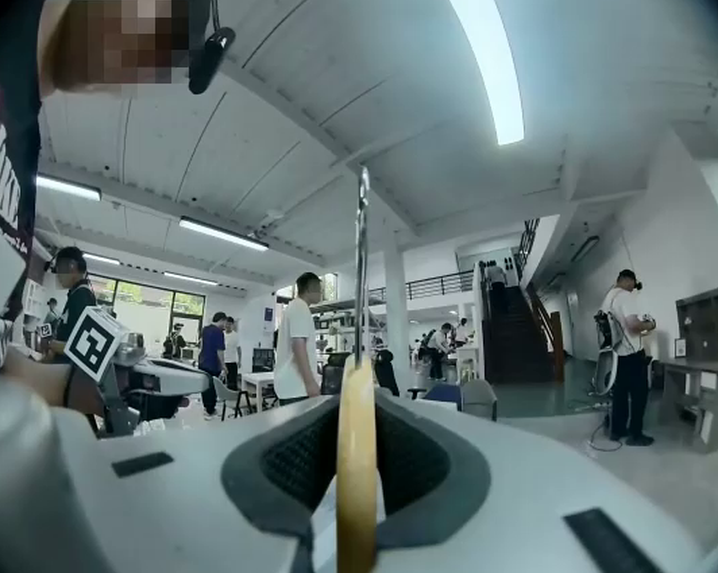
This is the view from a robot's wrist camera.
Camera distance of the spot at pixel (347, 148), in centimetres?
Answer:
157.8
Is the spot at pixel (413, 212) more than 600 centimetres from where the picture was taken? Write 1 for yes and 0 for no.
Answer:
0
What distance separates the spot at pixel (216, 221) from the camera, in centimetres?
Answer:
229.9
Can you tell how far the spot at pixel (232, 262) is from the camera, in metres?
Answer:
3.714
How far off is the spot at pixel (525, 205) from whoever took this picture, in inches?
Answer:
76.2
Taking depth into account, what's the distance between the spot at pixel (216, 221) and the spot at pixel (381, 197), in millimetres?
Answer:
2096
